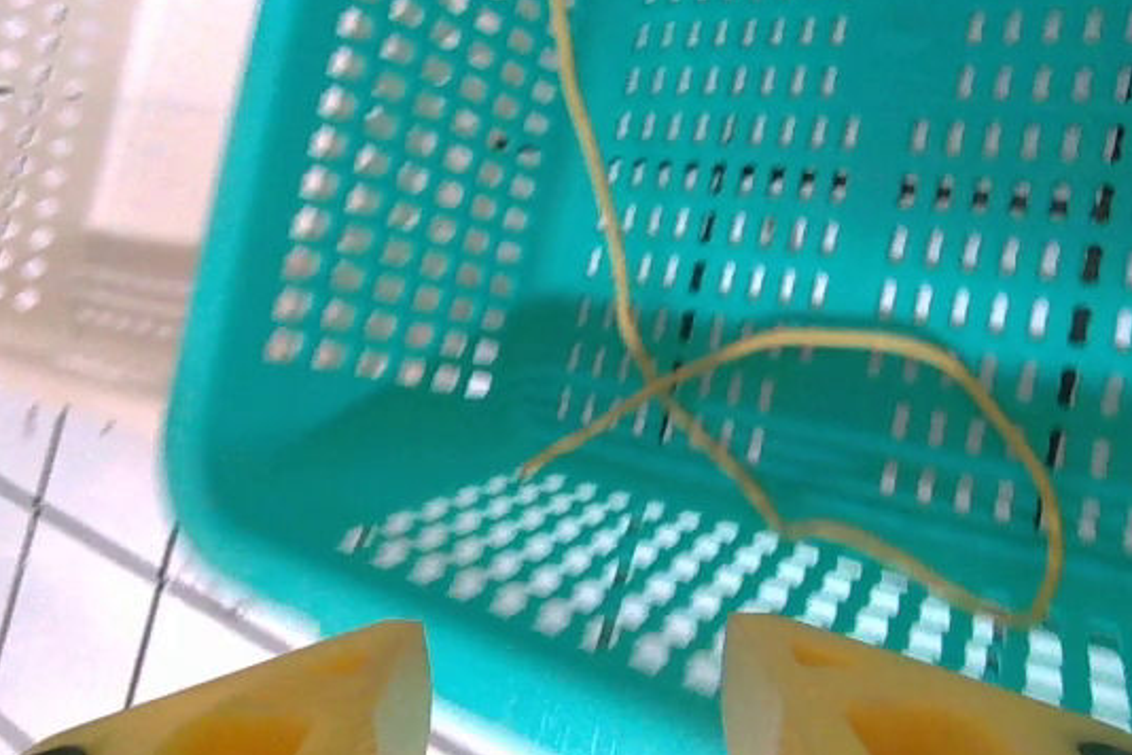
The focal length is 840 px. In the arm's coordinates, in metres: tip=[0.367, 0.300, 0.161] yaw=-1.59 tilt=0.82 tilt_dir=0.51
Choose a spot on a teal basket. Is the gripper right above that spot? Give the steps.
Teal basket: pixel (954, 136)
Where the gripper would land: (805, 597)
Error right in the image ≈ 0.041 m
Error up in the image ≈ 0.117 m
Image right, in the arm's axes = (cos(yaw), sin(yaw)) = (cos(-1.59), sin(-1.59)) = (-0.019, -1.000)
Image up, in the arm's axes = (-sin(yaw), cos(yaw)) = (1.000, -0.019)
Move = error right × image right + error up × image up = 0.041 × (-0.019, -1.000) + 0.117 × (1.000, -0.019) = (0.116, -0.043) m
New position = tip + move = (0.367, 0.300) + (0.116, -0.043) = (0.483, 0.257) m
Distance to move = √(0.116² + (-0.043)²) = 0.124 m
Lined up (within 0.02 m)? 0.124 ≥ 0.02, so no
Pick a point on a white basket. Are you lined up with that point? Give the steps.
White basket: pixel (45, 183)
Where the gripper would land: (805, 597)
Error right in the image ≈ -0.340 m
Error up in the image ≈ 0.180 m
Image right, in the arm's axes = (cos(yaw), sin(yaw)) = (cos(-1.59), sin(-1.59)) = (-0.019, -1.000)
Image up, in the arm's axes = (-sin(yaw), cos(yaw)) = (1.000, -0.019)
Move = error right × image right + error up × image up = -0.340 × (-0.019, -1.000) + 0.180 × (1.000, -0.019) = (0.186, 0.337) m
New position = tip + move = (0.367, 0.300) + (0.186, 0.337) = (0.553, 0.637) m
Distance to move = √(0.186² + 0.337²) = 0.385 m
Lined up (within 0.02 m)? 0.385 ≥ 0.02, so no
